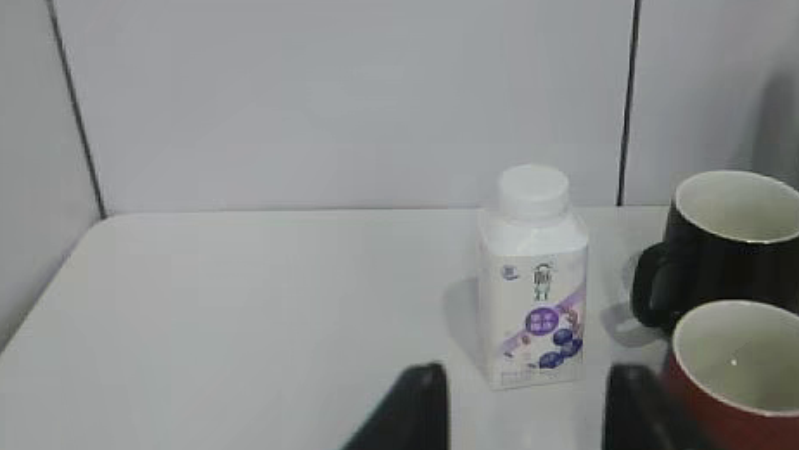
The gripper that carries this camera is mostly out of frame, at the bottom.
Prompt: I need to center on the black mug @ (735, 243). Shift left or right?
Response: The answer is right.

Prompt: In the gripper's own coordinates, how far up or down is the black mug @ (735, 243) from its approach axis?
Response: Shift 11.9 centimetres down.

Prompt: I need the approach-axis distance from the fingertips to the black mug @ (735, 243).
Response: 33.5 centimetres ahead.

